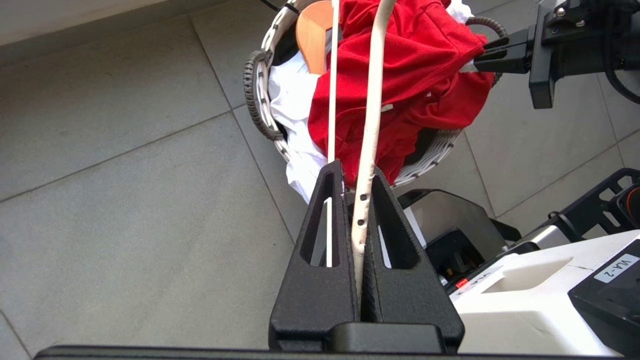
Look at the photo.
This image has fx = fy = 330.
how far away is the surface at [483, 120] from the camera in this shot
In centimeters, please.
99.8 centimeters from the camera.
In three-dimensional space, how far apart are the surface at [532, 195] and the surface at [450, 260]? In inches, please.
About 22.9 inches apart.
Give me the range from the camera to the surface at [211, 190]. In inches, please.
It's roughly 31.1 inches from the lens.
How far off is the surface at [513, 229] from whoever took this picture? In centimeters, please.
Somewhere near 78.0 centimeters.
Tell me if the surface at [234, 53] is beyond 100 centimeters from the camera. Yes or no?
No.
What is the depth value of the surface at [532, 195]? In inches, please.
Somewhere near 42.4 inches.
